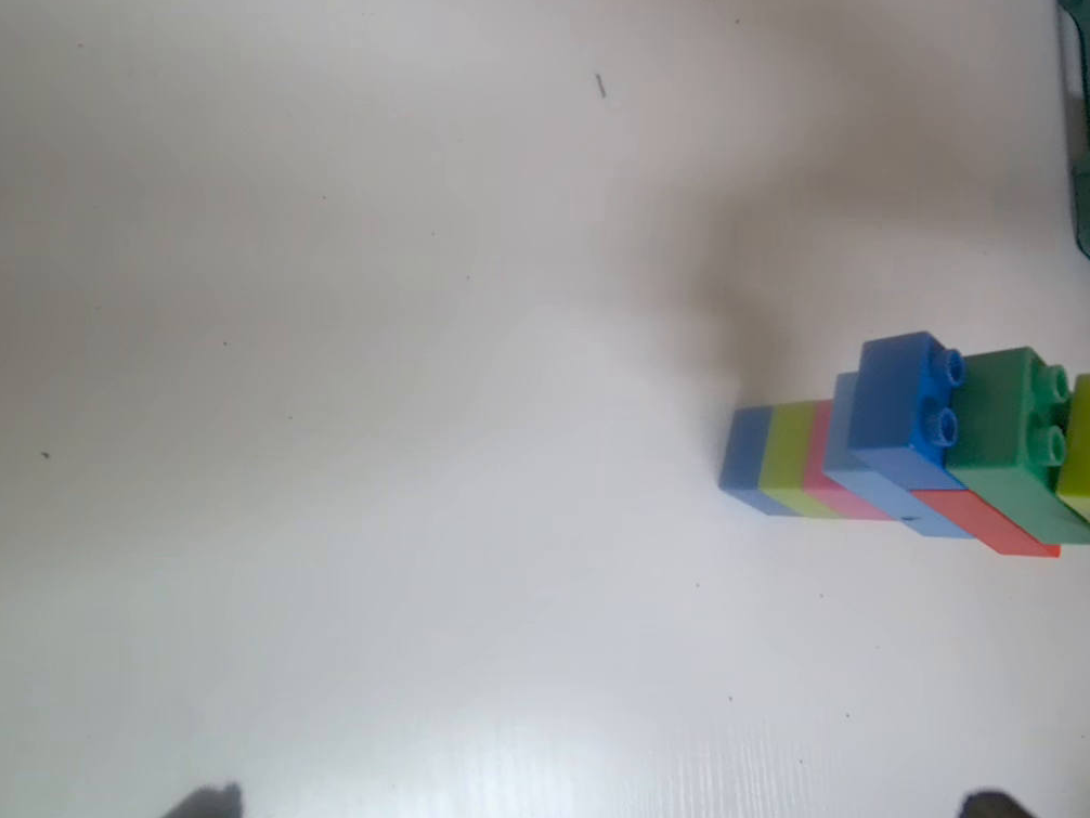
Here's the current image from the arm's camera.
[request] If the photo were rotated 180 degrees, which side would the blue brick at (752,423) end up on, right or left?
[reply] Left
[request] Would turning the camera left reduce the error in centring the blue building block at (904,427)?
[reply] No
[request] Pulling the blue brick at (752,423) to centre it in the picture: is the leading edge its right or left side?
[reply] Left
